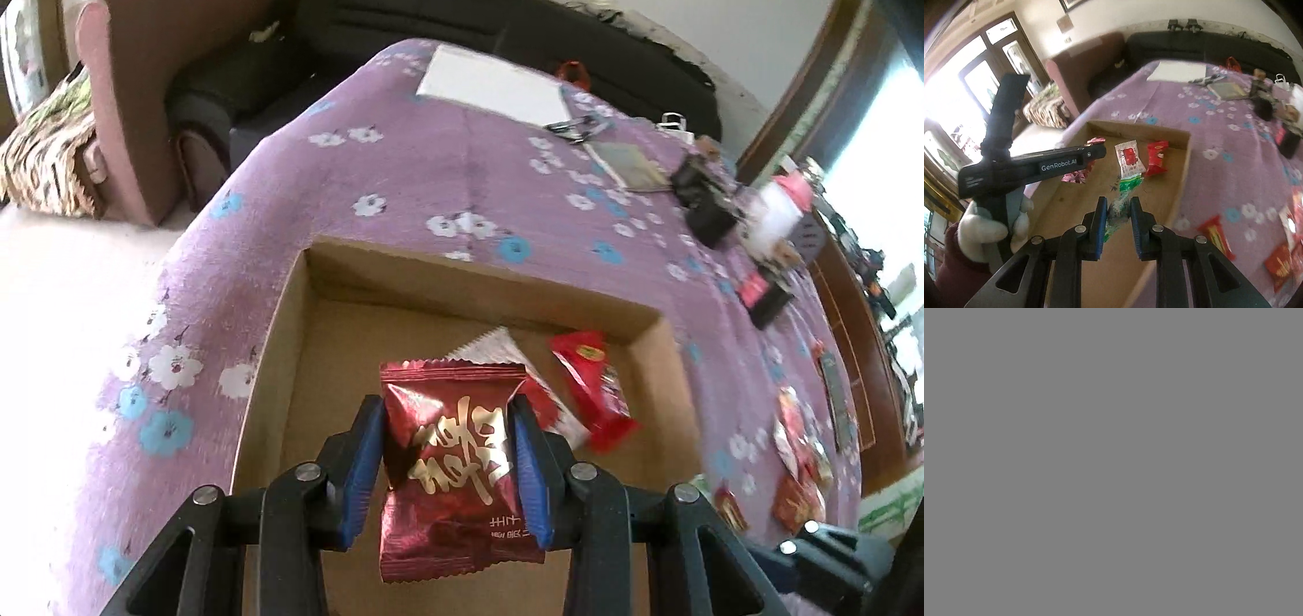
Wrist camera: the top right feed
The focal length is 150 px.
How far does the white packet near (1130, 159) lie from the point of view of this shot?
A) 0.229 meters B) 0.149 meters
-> A
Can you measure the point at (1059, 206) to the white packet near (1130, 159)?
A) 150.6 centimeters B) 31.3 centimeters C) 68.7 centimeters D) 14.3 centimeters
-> D
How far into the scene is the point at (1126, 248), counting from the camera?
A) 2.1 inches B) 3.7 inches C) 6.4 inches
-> C
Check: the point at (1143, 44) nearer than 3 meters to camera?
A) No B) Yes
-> B
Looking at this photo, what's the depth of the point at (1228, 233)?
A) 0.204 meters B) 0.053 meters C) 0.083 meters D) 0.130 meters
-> D
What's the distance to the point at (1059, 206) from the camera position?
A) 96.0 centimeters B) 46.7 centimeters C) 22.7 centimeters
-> C
